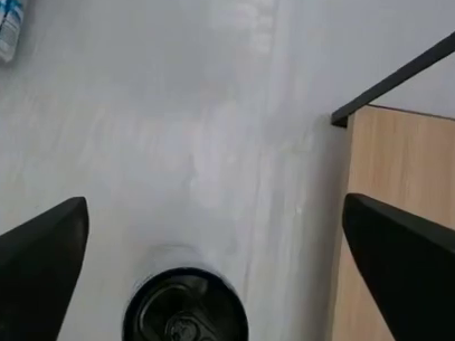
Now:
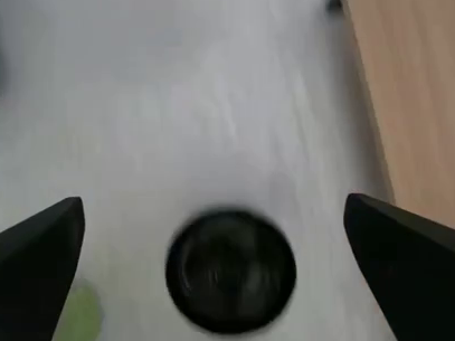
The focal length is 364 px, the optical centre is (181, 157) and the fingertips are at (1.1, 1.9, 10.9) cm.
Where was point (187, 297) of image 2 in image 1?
[135, 336]
